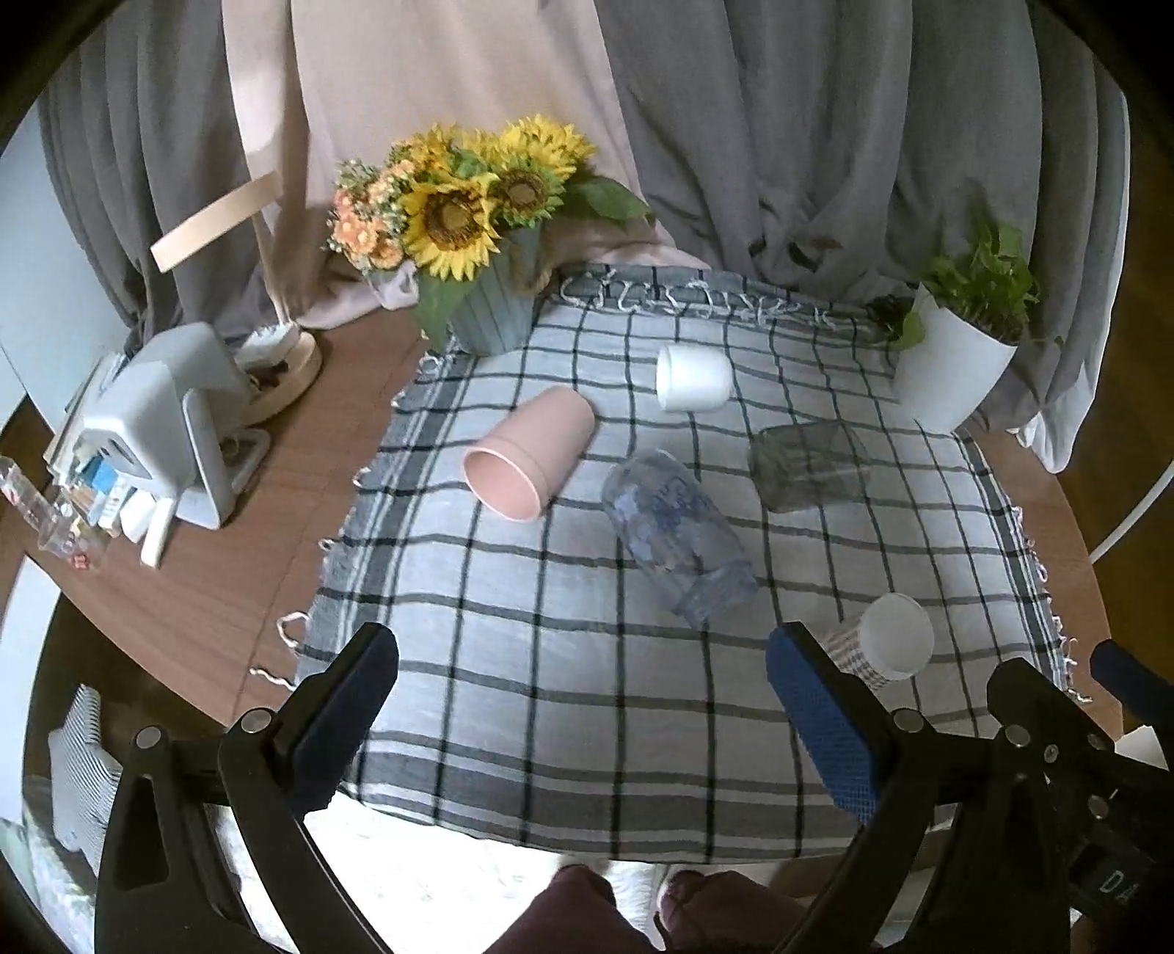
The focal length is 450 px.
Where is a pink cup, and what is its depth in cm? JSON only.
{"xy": [530, 463], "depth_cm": 31.9}
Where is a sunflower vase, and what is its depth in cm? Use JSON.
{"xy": [489, 309], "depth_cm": 45.1}
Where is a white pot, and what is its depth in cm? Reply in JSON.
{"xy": [954, 368], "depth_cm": 34.5}
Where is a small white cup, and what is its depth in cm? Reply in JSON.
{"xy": [694, 379], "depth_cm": 39.2}
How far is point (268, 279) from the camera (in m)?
0.496
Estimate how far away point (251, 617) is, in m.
0.317
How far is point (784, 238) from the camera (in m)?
0.461
